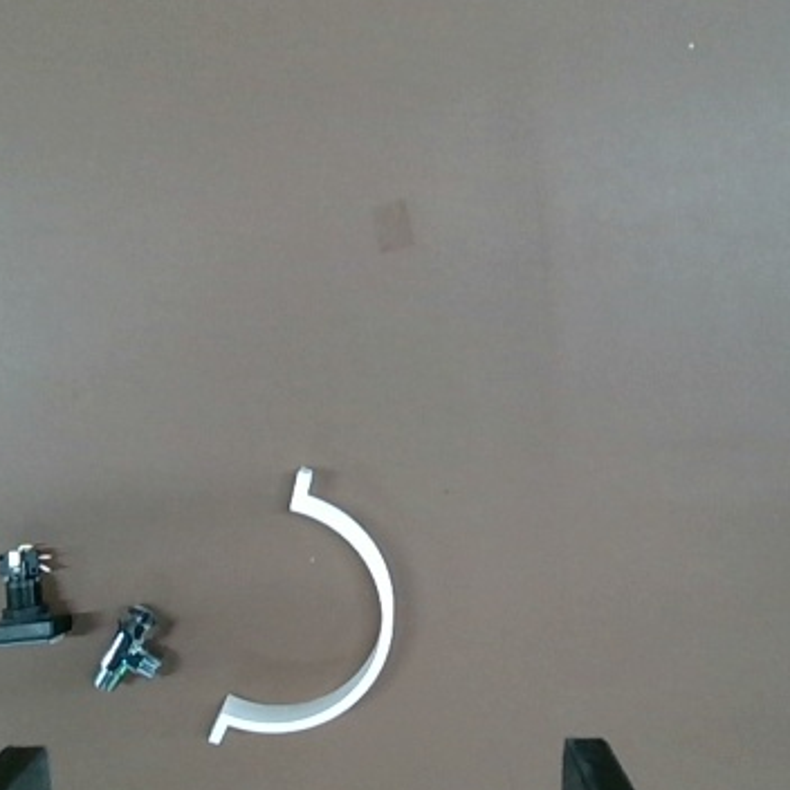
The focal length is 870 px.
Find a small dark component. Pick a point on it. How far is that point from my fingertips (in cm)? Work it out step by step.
Where the fingertips would meet: at (311, 762), depth ~ 16.4 cm
Small dark component: at (28, 625), depth ~ 57.5 cm
Ahead = object depth - fingertip depth = 57.5 - 16.4 = 41.1 cm
Right of the fingertips ~ -21.4 cm
Down from the fingertips ~ 6.5 cm
Straight-line distance = sqrt(ahead**2 + right**2 + down**2) = sqrt(41.1**2 + (-21.4)**2 + 6.5**2) = 46.8 cm
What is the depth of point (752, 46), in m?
0.532
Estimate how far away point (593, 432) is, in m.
0.565
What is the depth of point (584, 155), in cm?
54.4
